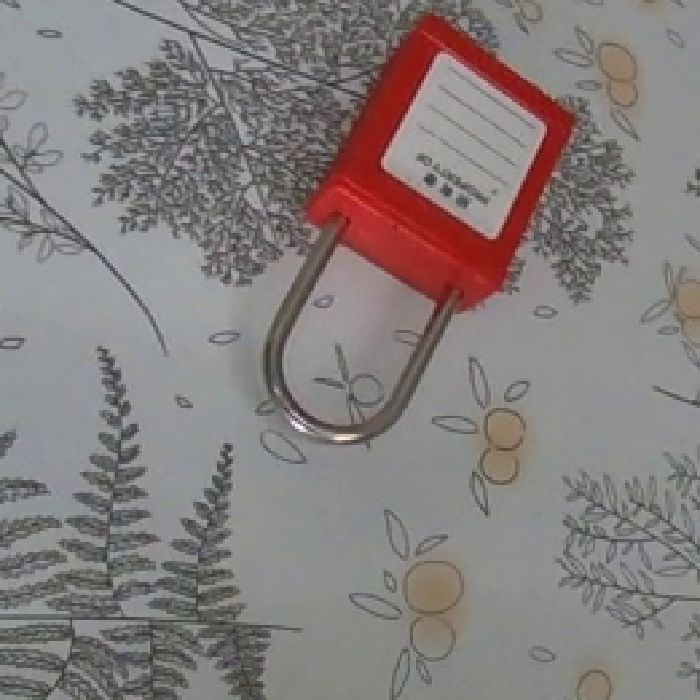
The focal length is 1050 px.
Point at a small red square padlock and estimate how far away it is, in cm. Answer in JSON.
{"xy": [451, 154], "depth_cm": 20.4}
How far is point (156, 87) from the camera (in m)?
0.201
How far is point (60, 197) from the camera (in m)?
0.190
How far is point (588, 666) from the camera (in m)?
0.224
